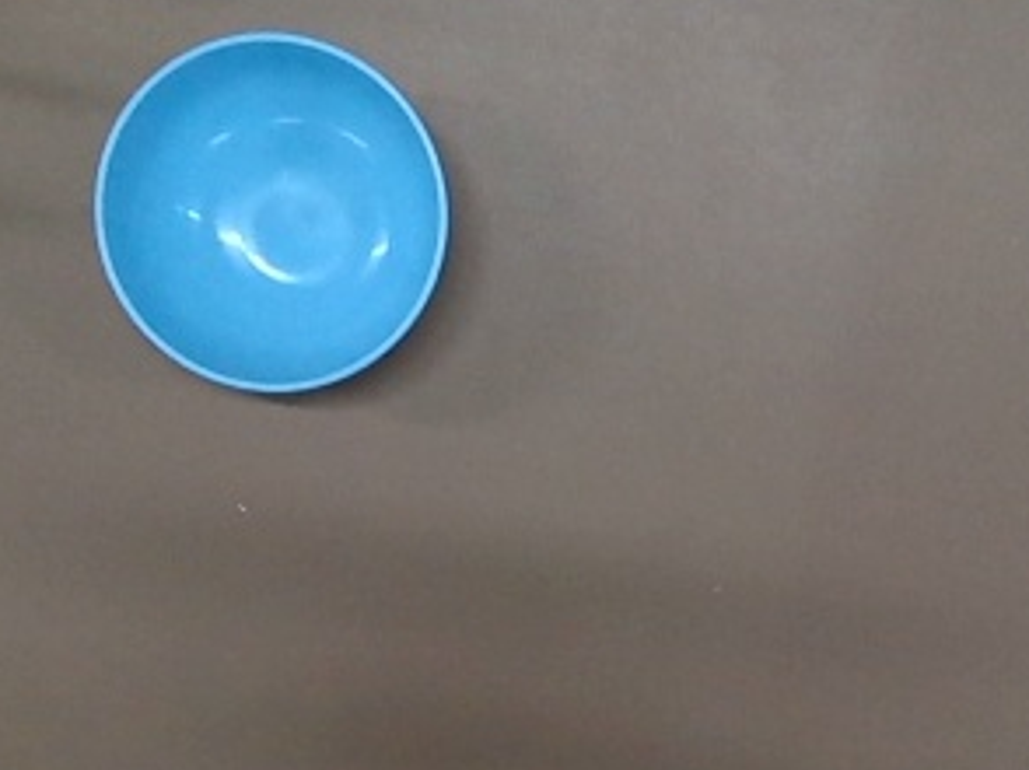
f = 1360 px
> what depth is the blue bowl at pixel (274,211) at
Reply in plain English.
The camera sees the blue bowl at pixel (274,211) at a depth of 0.552 meters.
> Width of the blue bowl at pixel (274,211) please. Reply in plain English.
The span of the blue bowl at pixel (274,211) from edge to edge is 0.137 meters.
